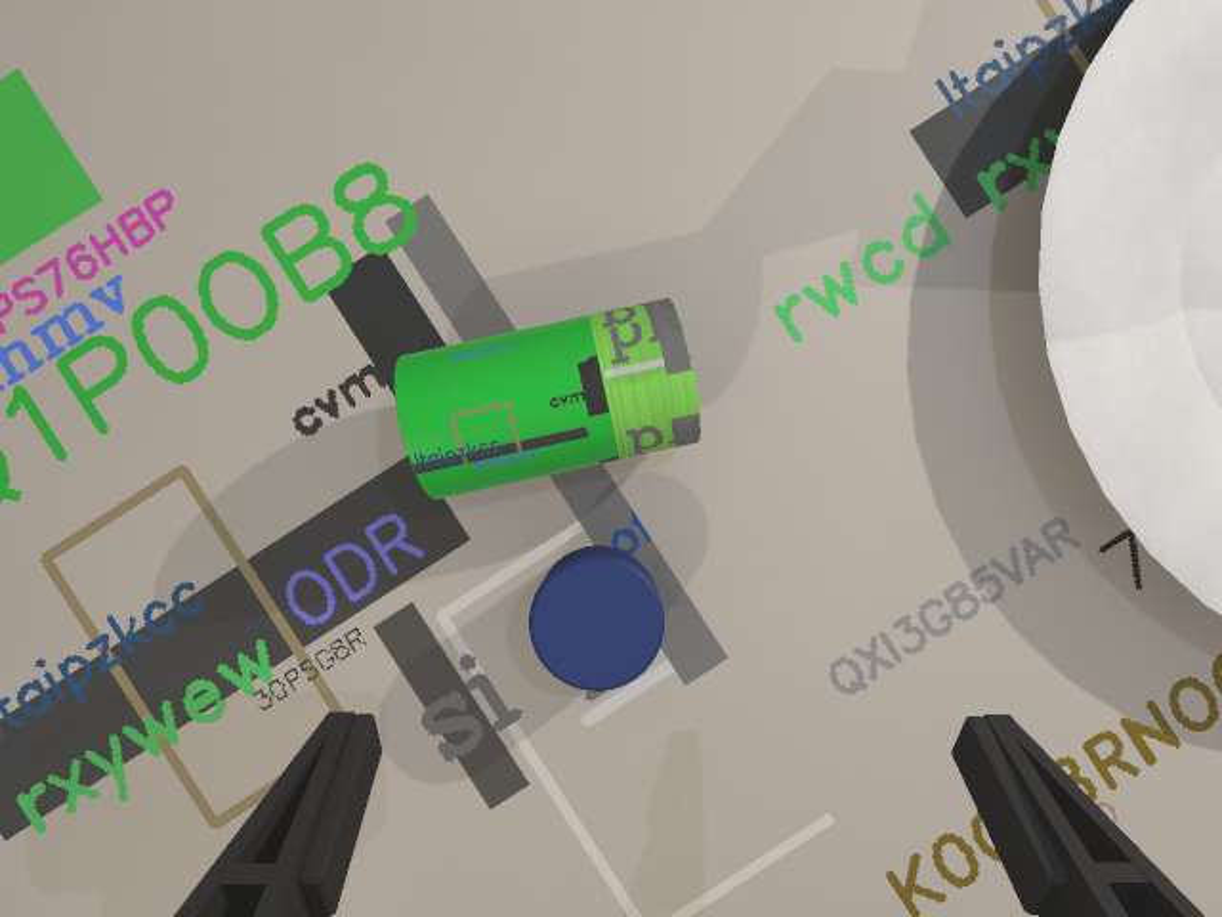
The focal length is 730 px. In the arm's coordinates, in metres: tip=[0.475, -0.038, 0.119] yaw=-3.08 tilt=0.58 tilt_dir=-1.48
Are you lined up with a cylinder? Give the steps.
Cylinder: pixel (596, 619)
Spot straight below the gripper: (645, 617)
Gap right in the image ~ -0.010 m
Gap up in the image ~ 0.000 m
Image right, in the arm's axes = (cos(yaw), sin(yaw)) = (cos(-3.08), sin(-3.08)) = (-0.998, -0.062)
Image up, in the arm's axes = (-sin(yaw), cos(yaw)) = (0.062, -0.998)
Move = gap right * image right + gap up * image up = -0.010 * (-0.998, -0.062) + 0.000 * (0.062, -0.998) = (0.010, 0.001) m
Target = tip + move = (0.475, -0.038) + (0.010, 0.001) = (0.485, -0.037) m
Length of the move = sqrt(0.010**2 + 0.001**2) = 0.010 m
Lined up (within 0.02 m)? 0.010 < 0.02, so yes
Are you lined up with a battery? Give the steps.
Battery: pixel (547, 400)
Spot straight below the gripper: (645, 617)
Gap right in the image ~ -0.020 m
Gap up in the image ~ 0.046 m
Image right, in the arm's axes = (cos(yaw), sin(yaw)) = (cos(-3.08), sin(-3.08)) = (-0.998, -0.062)
Image up, in the arm's axes = (-sin(yaw), cos(yaw)) = (0.062, -0.998)
Move = gap right * image right + gap up * image up = -0.020 * (-0.998, -0.062) + 0.046 * (0.062, -0.998) = (0.023, -0.045) m
Target = tip + move = (0.475, -0.038) + (0.023, -0.045) = (0.498, -0.083) m
Length of the move = sqrt(0.023**2 + (-0.045)**2) = 0.051 m
Lined up (within 0.02 m)? 0.051 >= 0.02, so no
